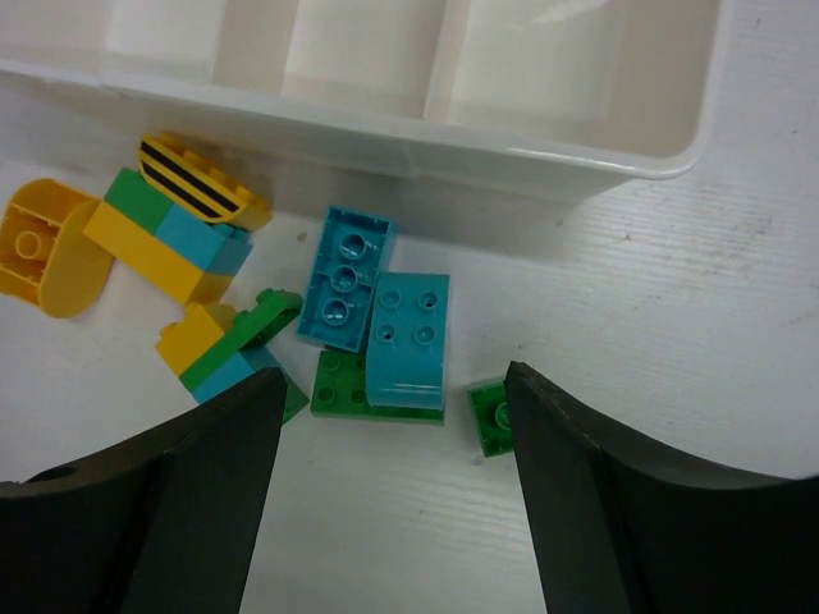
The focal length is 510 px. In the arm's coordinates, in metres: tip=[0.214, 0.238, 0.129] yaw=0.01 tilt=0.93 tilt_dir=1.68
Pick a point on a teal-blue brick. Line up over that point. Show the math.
Teal-blue brick: pixel (218, 248)
Where the gripper would land: (418, 365)
Gap right in the image: about -0.094 m
Gap up in the image: about 0.054 m
Image right, in the arm's axes = (cos(yaw), sin(yaw)) = (cos(0.01), sin(0.01)) = (1.000, 0.010)
Image up, in the arm's axes = (-sin(yaw), cos(yaw)) = (-0.010, 1.000)
Move = gap right * image right + gap up * image up = -0.094 * (1.000, 0.010) + 0.054 * (-0.010, 1.000) = (-0.095, 0.053) m
Goal = tip + move = (0.214, 0.238) + (-0.095, 0.053) = (0.119, 0.291) m
Distance to move = sqrt((-0.095)^2 + 0.053^2) = 0.109 m
Lined up to begin with (within 0.02 m)? 0.109 >= 0.02, so no
